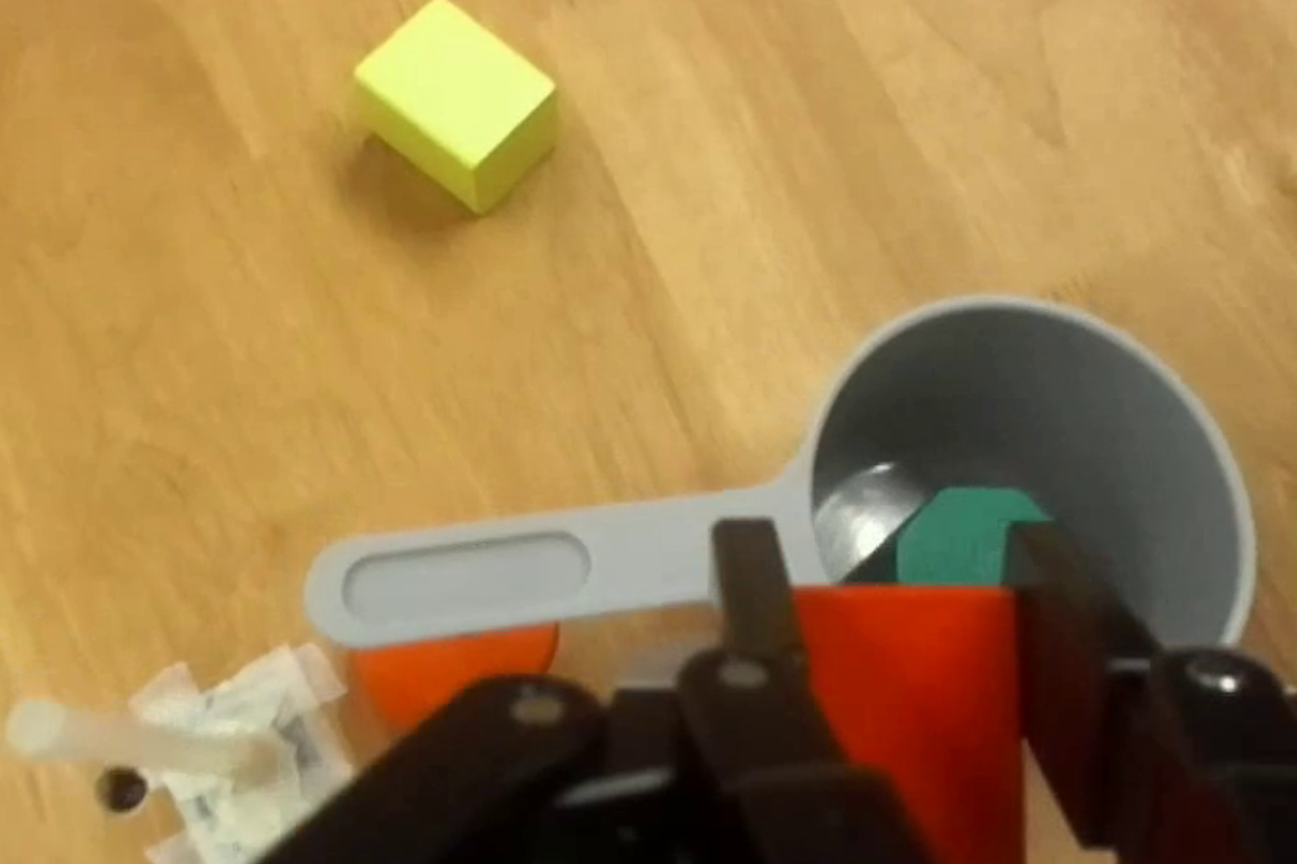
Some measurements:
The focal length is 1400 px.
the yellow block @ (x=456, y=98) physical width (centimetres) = 4
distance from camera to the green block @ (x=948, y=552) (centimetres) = 26
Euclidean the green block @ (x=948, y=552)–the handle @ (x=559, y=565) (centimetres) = 8
